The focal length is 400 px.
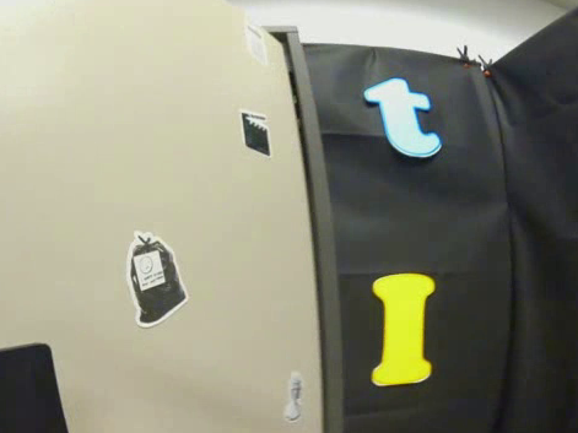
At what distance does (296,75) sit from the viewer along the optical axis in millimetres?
402

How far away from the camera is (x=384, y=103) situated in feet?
3.241

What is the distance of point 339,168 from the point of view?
0.938 m

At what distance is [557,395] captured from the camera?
2.217 feet

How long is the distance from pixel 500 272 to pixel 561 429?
0.460 metres

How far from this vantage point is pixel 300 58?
0.413 meters

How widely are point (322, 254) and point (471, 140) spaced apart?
0.809 metres

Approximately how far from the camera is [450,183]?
94.2 cm

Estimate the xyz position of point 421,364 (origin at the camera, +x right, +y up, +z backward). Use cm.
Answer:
(32.0, -37.8, -84.4)

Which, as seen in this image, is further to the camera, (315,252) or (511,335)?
(511,335)

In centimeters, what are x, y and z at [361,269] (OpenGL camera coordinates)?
(16.3, -13.0, -88.6)

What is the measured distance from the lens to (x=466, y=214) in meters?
0.926

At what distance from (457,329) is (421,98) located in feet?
2.213

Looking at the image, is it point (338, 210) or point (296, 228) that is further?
point (338, 210)

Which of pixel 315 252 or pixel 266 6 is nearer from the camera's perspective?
pixel 315 252

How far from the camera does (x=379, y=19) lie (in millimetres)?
1098

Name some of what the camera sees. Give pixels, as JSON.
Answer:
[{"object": "shoe cabinet door", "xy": [85, 317]}, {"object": "black bag-shaped sticker", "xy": [155, 279]}]

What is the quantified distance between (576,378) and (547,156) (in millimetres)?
573
